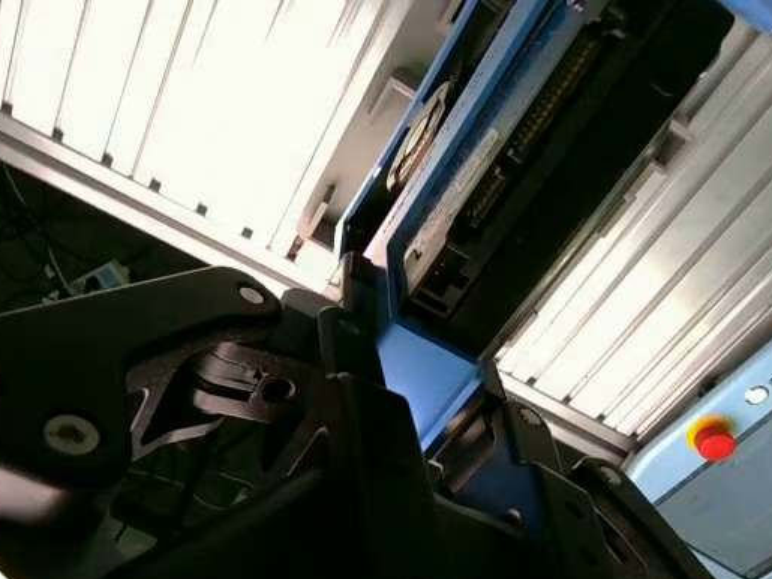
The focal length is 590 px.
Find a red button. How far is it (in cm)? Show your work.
Position in the image: (715, 443)
Opposite edges: (707, 427), (723, 460)
Size in the image = √((723 − 707)² + (460 − 427)²) = 37 px
True size ≈ 3.0 cm
Distance from the camera = focal length × true size / size in the image = 590 × 3.0 / 37 = 47.8 cm
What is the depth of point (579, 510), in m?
0.097
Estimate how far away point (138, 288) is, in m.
0.097
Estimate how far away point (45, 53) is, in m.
0.417
